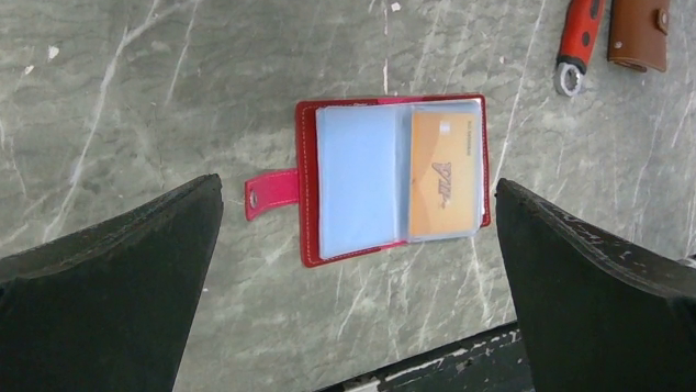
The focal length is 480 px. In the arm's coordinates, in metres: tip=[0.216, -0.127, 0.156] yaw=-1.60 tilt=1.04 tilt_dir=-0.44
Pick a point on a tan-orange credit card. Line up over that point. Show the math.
Tan-orange credit card: at (444, 175)
Spot straight below the gripper: (220, 166)
Gap right in the image ~ 0.150 m
Gap up in the image ~ -0.009 m
Image right, in the arm's axes = (cos(yaw), sin(yaw)) = (cos(-1.60), sin(-1.60)) = (-0.029, -1.000)
Image up, in the arm's axes = (-sin(yaw), cos(yaw)) = (1.000, -0.029)
Move = gap right * image right + gap up * image up = 0.150 * (-0.029, -1.000) + (-0.009) * (1.000, -0.029) = (-0.013, -0.150) m
New position = tip + move = (0.216, -0.127) + (-0.013, -0.150) = (0.203, -0.277) m
Distance to move = sqrt((-0.013)**2 + (-0.150)**2) = 0.151 m
Lined up already (within 0.02 m)? 0.151 >= 0.02, so no
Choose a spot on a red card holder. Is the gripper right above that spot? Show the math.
Red card holder: at (392, 178)
Spot straight below the gripper: (220, 166)
Gap right in the image ~ 0.110 m
Gap up in the image ~ -0.010 m
Image right, in the arm's axes = (cos(yaw), sin(yaw)) = (cos(-1.60), sin(-1.60)) = (-0.029, -1.000)
Image up, in the arm's axes = (-sin(yaw), cos(yaw)) = (1.000, -0.029)
Move = gap right * image right + gap up * image up = 0.110 * (-0.029, -1.000) + (-0.010) * (1.000, -0.029) = (-0.013, -0.110) m
New position = tip + move = (0.216, -0.127) + (-0.013, -0.110) = (0.203, -0.237) m
Distance to move = sqrt((-0.013)**2 + (-0.110)**2) = 0.111 m
Lined up (within 0.02 m)? 0.111 >= 0.02, so no
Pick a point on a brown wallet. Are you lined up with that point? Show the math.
Brown wallet: at (641, 13)
Spot straight below the gripper: (220, 166)
Gap right in the image ~ 0.401 m
Gap up in the image ~ 0.146 m
Image right, in the arm's axes = (cos(yaw), sin(yaw)) = (cos(-1.60), sin(-1.60)) = (-0.029, -1.000)
Image up, in the arm's axes = (-sin(yaw), cos(yaw)) = (1.000, -0.029)
Move = gap right * image right + gap up * image up = 0.401 * (-0.029, -1.000) + 0.146 * (1.000, -0.029) = (0.134, -0.405) m
New position = tip + move = (0.216, -0.127) + (0.134, -0.405) = (0.350, -0.532) m
Distance to move = sqrt(0.134**2 + (-0.405)**2) = 0.427 m
Lined up (within 0.02 m)? 0.427 >= 0.02, so no
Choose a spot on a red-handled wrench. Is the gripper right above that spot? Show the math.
Red-handled wrench: at (584, 8)
Spot straight below the gripper: (220, 166)
Gap right in the image ~ 0.315 m
Gap up in the image ~ 0.138 m
Image right, in the arm's axes = (cos(yaw), sin(yaw)) = (cos(-1.60), sin(-1.60)) = (-0.029, -1.000)
Image up, in the arm's axes = (-sin(yaw), cos(yaw)) = (1.000, -0.029)
Move = gap right * image right + gap up * image up = 0.315 * (-0.029, -1.000) + 0.138 * (1.000, -0.029) = (0.129, -0.319) m
New position = tip + move = (0.216, -0.127) + (0.129, -0.319) = (0.345, -0.446) m
Distance to move = sqrt(0.129**2 + (-0.319)**2) = 0.344 m
Lined up (within 0.02 m)? 0.344 >= 0.02, so no
